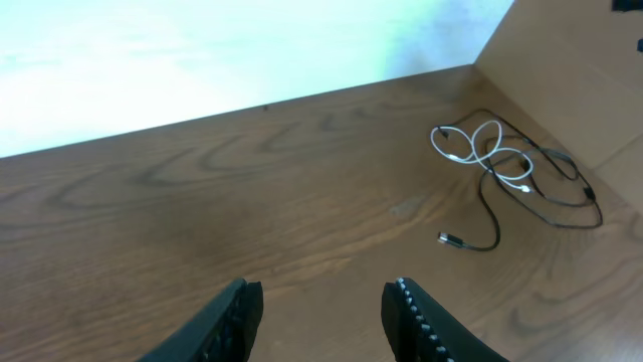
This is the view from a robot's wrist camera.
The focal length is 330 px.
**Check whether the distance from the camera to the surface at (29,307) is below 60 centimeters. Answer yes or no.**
Yes

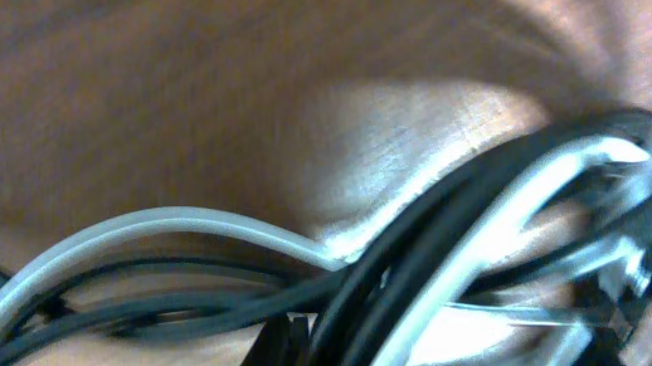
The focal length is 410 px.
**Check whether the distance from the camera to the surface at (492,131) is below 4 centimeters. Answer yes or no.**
No

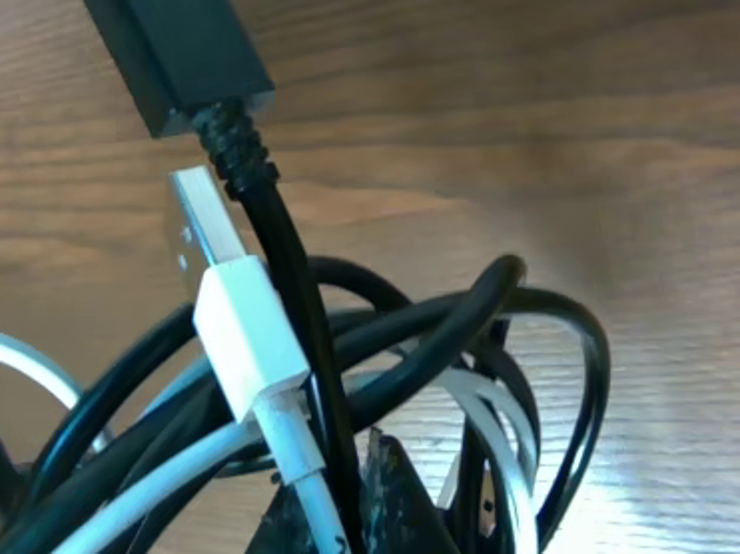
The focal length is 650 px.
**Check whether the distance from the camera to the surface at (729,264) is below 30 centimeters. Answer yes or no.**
Yes

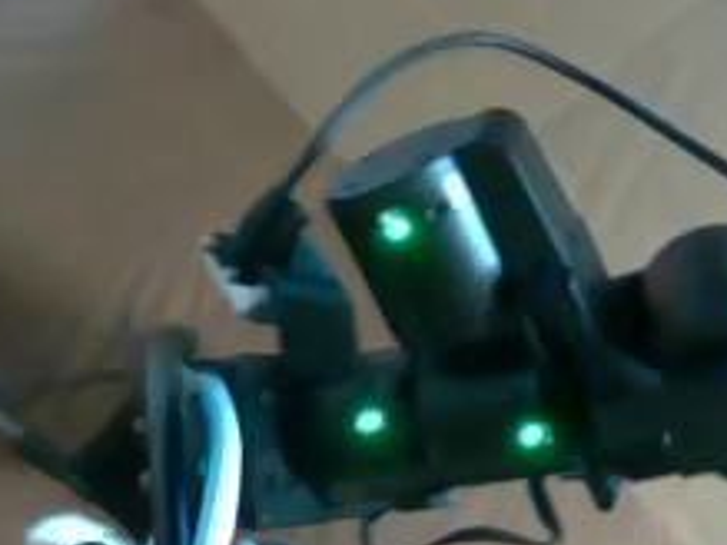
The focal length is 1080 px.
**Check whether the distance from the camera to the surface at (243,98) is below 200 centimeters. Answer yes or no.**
Yes

